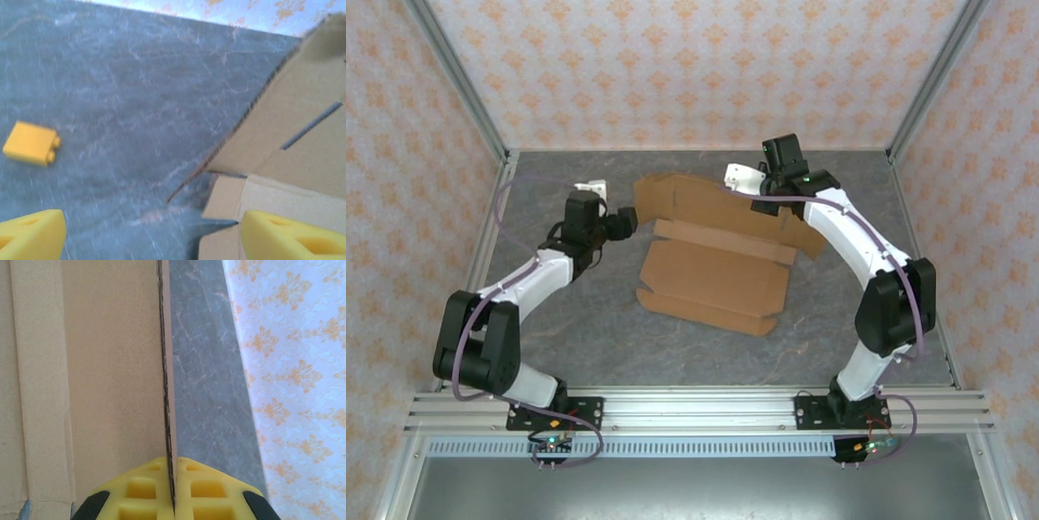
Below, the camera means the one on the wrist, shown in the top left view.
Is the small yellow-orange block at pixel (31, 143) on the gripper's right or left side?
Left
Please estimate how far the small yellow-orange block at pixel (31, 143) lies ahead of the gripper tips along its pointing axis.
4.8 inches
